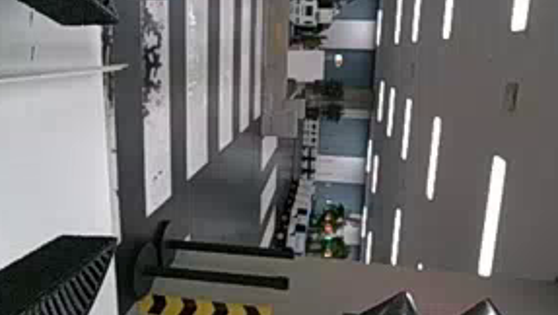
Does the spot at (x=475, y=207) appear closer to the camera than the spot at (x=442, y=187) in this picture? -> Yes.
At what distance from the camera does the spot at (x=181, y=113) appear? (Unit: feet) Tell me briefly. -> Roughly 9.8 feet from the viewpoint.
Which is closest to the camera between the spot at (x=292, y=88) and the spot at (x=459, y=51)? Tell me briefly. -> It looks like the spot at (x=459, y=51) is nearer.
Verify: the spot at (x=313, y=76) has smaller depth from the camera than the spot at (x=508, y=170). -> No.
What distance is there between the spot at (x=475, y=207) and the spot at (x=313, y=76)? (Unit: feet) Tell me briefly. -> Somewhere around 16.0 feet.
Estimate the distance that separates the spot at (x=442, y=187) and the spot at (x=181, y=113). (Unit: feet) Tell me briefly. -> I get 13.7 feet.
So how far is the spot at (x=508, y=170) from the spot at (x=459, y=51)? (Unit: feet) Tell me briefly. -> It comes to 7.1 feet.
